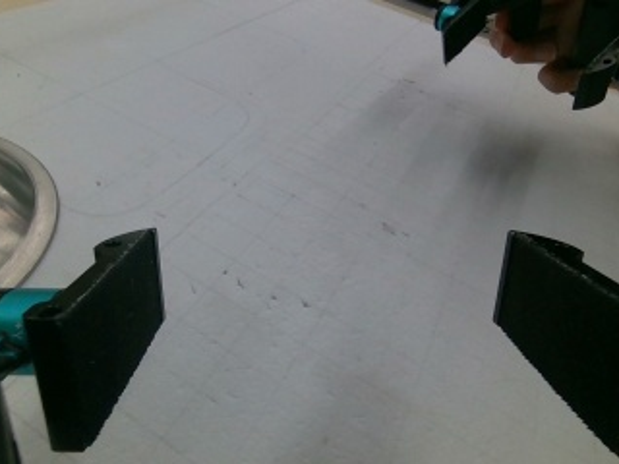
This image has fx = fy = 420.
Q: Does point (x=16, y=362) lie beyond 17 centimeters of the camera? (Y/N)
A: N
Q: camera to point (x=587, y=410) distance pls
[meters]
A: 0.074
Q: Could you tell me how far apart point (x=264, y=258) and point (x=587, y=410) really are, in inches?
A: 5.8
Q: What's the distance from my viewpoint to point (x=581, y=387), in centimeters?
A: 7.5
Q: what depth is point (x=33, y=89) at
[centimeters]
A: 25.6
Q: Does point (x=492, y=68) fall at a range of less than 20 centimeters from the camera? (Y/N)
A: N
